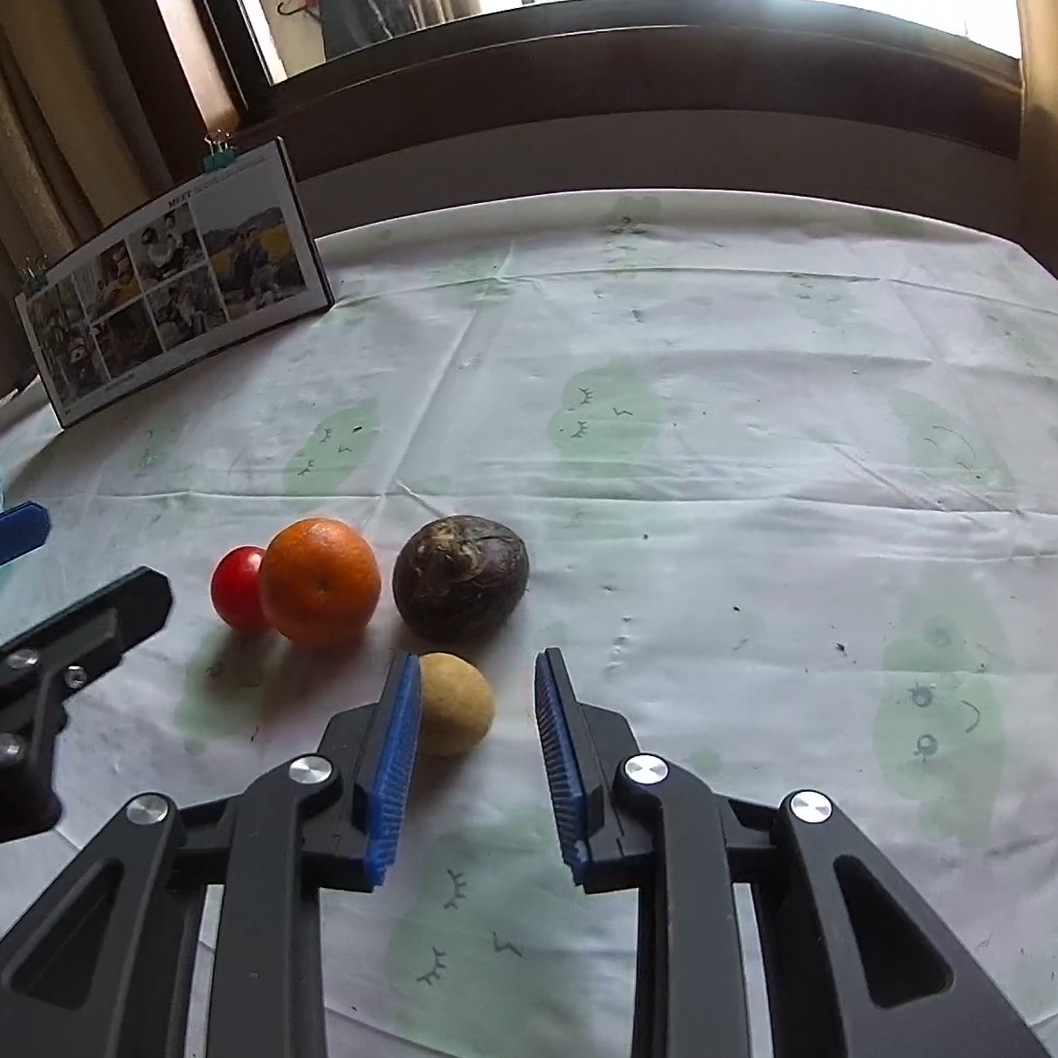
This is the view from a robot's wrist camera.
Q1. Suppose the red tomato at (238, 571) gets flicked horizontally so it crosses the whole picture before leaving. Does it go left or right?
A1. right

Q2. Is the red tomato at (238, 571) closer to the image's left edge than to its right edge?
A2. yes

